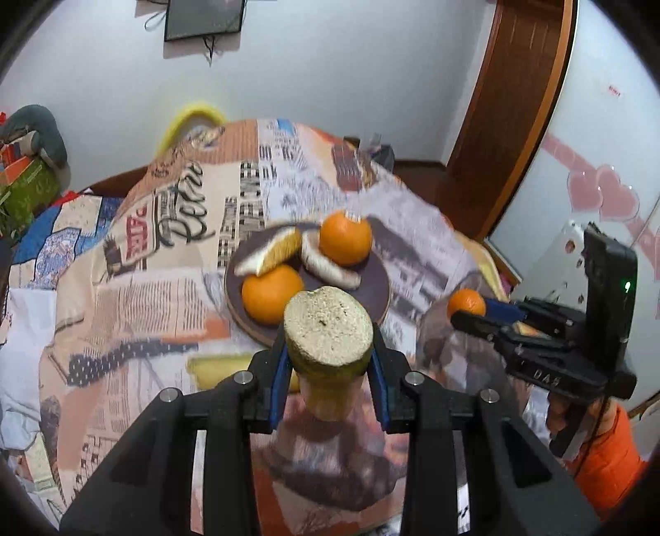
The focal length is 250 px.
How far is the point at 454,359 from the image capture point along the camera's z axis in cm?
24.8

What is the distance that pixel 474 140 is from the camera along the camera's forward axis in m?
1.741

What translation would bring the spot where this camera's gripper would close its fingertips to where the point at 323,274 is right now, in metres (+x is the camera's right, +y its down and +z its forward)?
(-0.008, -0.025, 0.165)

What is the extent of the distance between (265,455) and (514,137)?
2.231 meters

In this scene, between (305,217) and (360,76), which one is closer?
(305,217)

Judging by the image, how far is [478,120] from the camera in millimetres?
1624

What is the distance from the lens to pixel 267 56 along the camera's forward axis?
3.260 feet

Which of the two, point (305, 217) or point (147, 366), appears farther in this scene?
point (305, 217)

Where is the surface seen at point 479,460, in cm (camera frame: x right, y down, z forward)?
(4.1, 5.3, 4.5)

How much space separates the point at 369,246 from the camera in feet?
1.022

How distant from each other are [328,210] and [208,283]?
229mm

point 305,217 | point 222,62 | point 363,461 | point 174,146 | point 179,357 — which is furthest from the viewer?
point 222,62

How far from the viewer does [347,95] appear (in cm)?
137.8

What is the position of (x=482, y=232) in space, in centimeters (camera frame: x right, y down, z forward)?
(91.0, -20.0, 133.0)

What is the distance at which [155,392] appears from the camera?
6.69 inches

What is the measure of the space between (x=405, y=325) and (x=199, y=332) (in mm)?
226

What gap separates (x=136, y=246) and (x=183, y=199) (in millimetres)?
149

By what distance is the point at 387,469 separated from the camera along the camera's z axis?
161 mm

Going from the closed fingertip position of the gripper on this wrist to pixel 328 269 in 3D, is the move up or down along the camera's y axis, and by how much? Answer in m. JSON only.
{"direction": "up", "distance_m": 0.031}

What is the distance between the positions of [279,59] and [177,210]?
122.3cm

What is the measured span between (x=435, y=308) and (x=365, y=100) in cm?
164.8

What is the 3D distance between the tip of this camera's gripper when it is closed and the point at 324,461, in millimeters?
130

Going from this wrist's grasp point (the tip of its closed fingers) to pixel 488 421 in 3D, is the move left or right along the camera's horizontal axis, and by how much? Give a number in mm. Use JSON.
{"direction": "right", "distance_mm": 45}

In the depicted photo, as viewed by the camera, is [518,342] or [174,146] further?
[174,146]

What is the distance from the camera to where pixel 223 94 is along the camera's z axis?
106.4 cm

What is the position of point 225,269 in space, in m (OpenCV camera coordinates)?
(-0.129, 0.005, 0.291)

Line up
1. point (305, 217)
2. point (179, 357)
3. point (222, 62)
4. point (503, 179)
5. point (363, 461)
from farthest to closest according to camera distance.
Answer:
point (503, 179) → point (222, 62) → point (305, 217) → point (179, 357) → point (363, 461)
